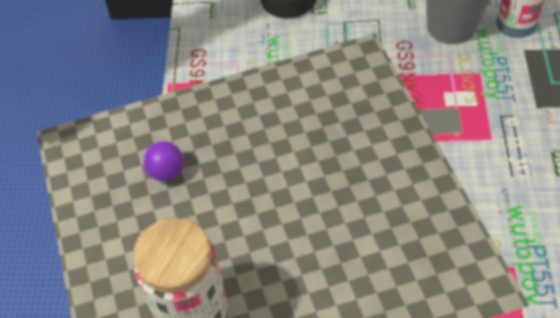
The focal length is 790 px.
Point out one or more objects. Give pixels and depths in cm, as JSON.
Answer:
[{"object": "jar", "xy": [181, 279], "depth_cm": 63.3}]

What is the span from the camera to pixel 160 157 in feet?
2.62

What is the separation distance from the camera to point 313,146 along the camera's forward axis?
0.85 m

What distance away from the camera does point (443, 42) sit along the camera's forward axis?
92.6 cm

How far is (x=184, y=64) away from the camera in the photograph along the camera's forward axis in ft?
3.04

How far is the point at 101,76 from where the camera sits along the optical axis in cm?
218.0

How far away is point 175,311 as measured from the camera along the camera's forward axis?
0.66m

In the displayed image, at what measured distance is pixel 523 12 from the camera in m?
0.89
